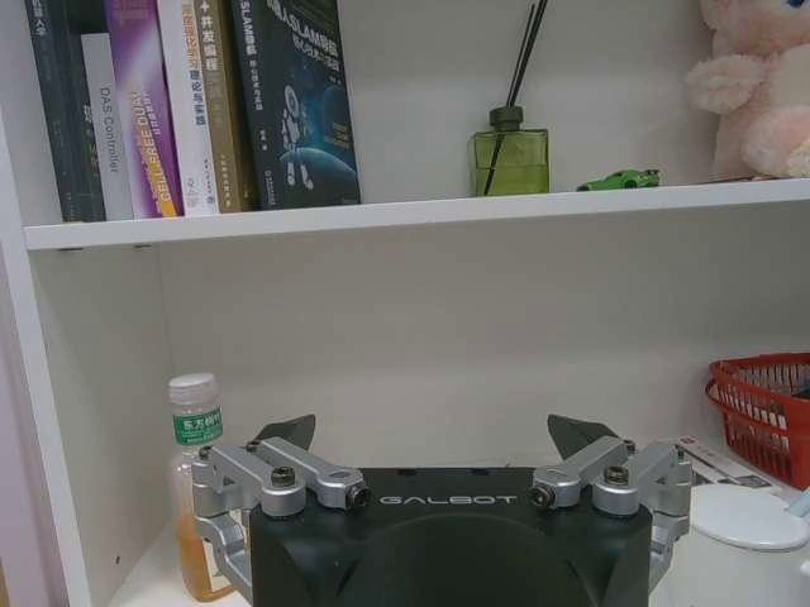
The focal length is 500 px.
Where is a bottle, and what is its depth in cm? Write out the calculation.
Position in the image: (508, 154)
Opposite edges: (470, 151), (547, 151)
Span in pixels = 547 - 470 = 77 px
Real span ≈ 9.3 cm
Depth = focal length * real span / span in pixels = 500 * 9.3 / 77 = 60.4 cm
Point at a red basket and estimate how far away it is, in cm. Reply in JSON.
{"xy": [766, 423], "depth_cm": 57.6}
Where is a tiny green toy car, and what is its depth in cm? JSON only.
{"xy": [628, 177], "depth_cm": 43.3}
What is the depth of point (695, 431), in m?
0.71
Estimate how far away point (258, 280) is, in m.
0.64
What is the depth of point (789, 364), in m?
0.70
